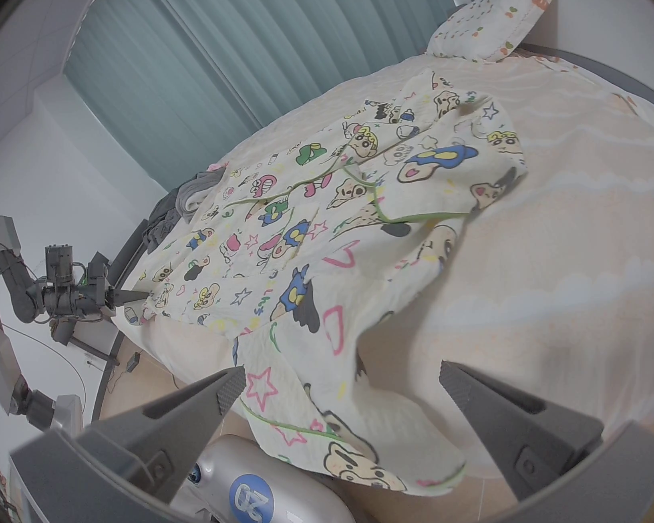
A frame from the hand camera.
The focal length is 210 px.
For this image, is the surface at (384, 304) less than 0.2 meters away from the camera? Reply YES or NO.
YES

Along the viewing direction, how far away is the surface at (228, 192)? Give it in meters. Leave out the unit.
0.490

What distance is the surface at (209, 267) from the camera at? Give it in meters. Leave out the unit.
0.281

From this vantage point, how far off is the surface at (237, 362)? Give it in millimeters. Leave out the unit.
139

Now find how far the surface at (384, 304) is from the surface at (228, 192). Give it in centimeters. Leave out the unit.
51.9

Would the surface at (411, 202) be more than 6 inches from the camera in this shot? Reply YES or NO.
NO

